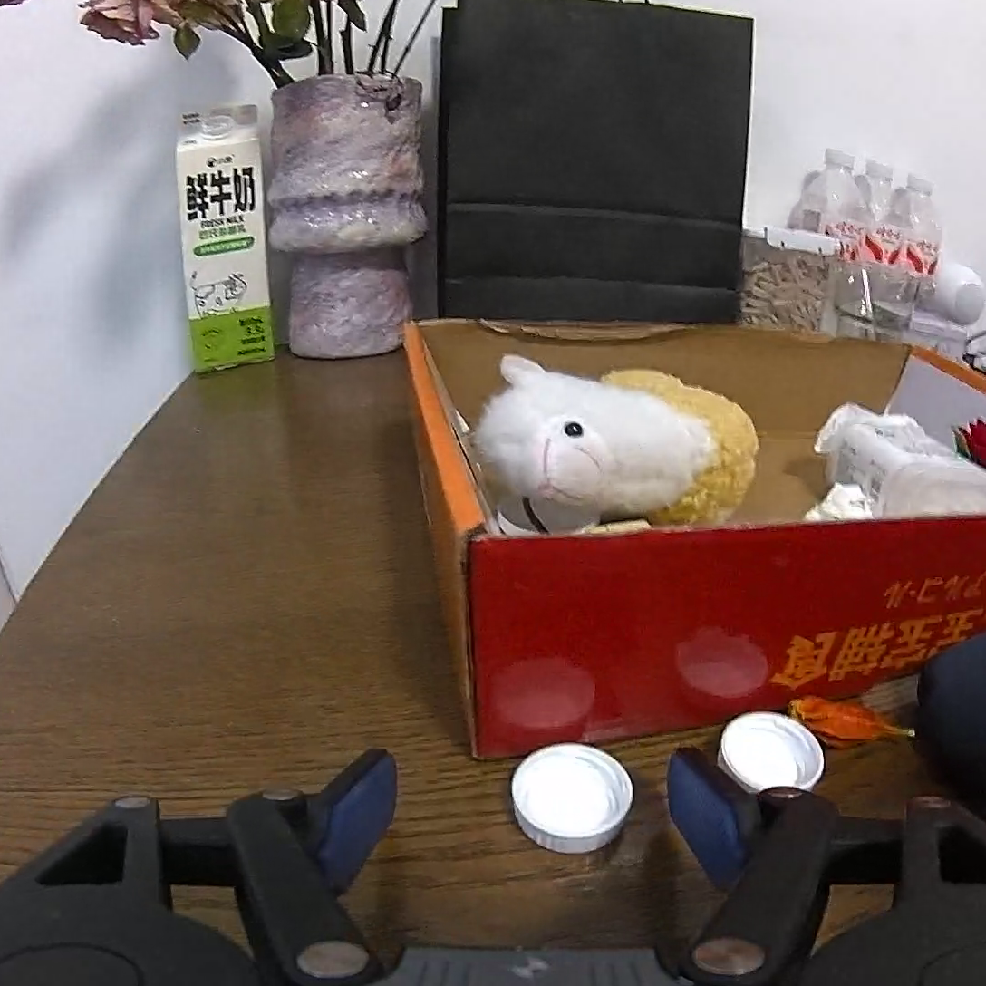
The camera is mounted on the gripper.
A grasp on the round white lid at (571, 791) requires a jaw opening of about 1.2 inches.
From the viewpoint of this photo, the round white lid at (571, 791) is 6.6 inches away.
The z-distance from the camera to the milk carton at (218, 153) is 16.4 inches.
